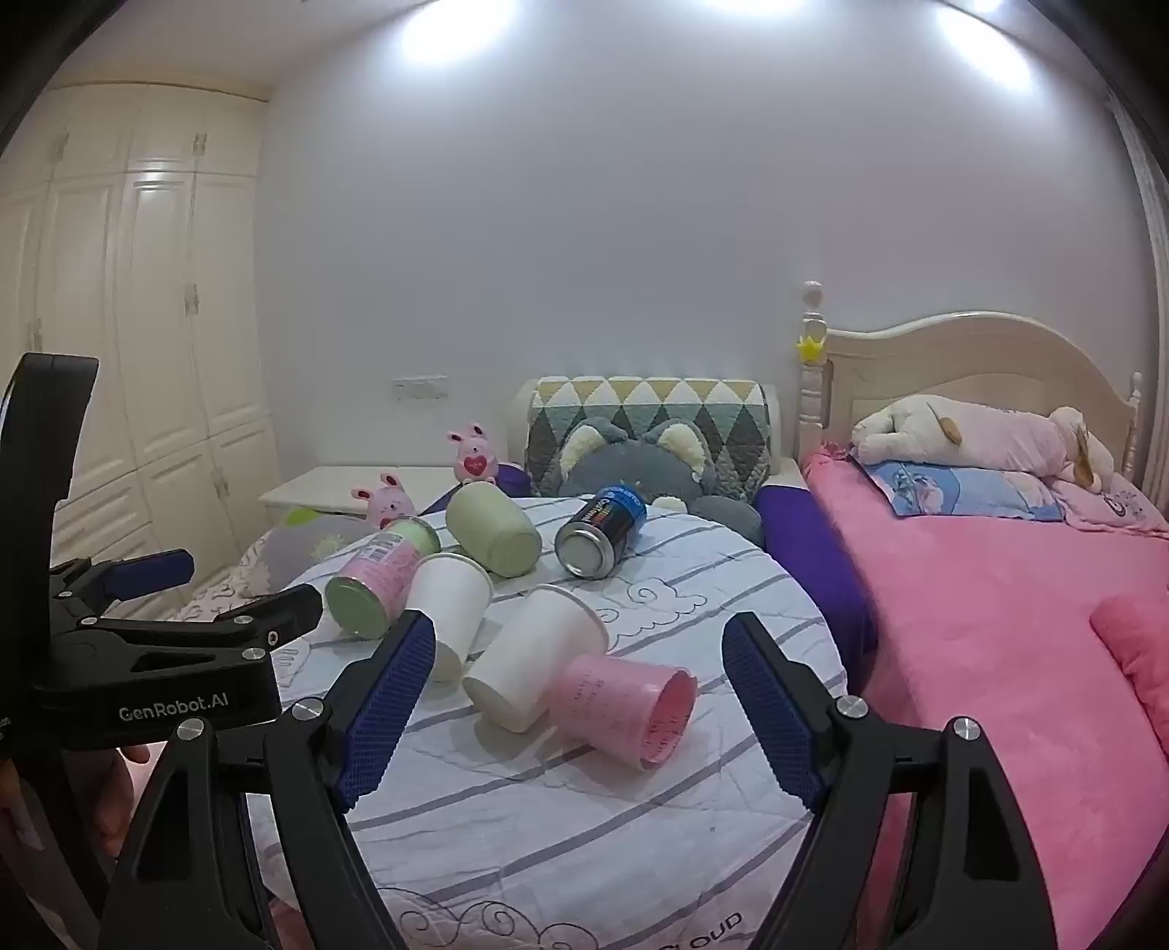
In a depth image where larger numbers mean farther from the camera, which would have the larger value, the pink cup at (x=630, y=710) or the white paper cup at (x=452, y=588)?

the white paper cup

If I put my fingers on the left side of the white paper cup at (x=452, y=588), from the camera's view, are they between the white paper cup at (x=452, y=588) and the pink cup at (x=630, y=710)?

no

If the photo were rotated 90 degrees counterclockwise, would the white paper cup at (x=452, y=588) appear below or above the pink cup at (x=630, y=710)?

below

